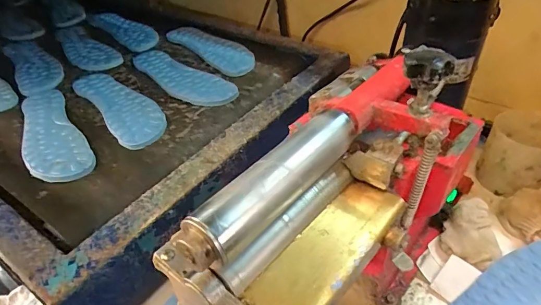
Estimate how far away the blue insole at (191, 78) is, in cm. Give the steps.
Endpoints: (133, 57), (232, 101)
Physical size ≈ 19.3 cm
Size in pixels = √((232 − 133)² + (101 − 57)²) = 108 px
Focal length ≈ 390 px
Depth = focal length × physical size ÷ size in pixels = 390 × 19.3 ÷ 108 = 69.7 cm
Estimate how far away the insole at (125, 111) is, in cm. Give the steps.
Endpoints: (92, 73), (152, 143)
Physical size ≈ 14.9 cm
Size in pixels = √((152 − 92)² + (143 − 73)²) = 92 px
Depth = focal length × physical size ÷ size in pixels = 390 × 14.9 ÷ 92 = 63.2 cm
